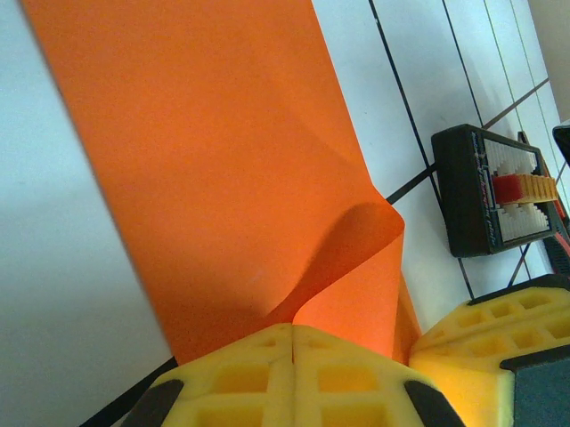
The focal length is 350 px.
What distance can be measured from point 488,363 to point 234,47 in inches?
5.10

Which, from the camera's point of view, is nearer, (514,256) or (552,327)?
(552,327)

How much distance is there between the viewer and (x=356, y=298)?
119 mm

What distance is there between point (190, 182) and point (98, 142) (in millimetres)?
23

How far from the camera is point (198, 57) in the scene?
98 millimetres

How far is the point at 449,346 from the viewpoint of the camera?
0.132m

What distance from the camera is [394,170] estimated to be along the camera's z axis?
0.521 feet

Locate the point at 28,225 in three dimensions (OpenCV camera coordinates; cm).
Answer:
(-4.9, 0.2, 6.7)

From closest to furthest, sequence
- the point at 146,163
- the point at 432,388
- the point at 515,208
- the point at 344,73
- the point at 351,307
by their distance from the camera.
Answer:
the point at 432,388
the point at 146,163
the point at 351,307
the point at 344,73
the point at 515,208

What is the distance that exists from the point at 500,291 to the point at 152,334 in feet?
0.464

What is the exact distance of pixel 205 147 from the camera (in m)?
0.095

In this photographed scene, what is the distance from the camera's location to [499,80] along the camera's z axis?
0.966 feet

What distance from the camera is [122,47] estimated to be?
0.276ft

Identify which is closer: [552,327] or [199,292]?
[199,292]

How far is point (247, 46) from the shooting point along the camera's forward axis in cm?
11.1

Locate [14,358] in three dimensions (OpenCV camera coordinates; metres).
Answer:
(-0.048, 0.026, 0.063)

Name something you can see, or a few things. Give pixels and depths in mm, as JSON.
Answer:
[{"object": "small black tray", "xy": [494, 190], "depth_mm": 191}]

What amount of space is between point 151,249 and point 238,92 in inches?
2.12
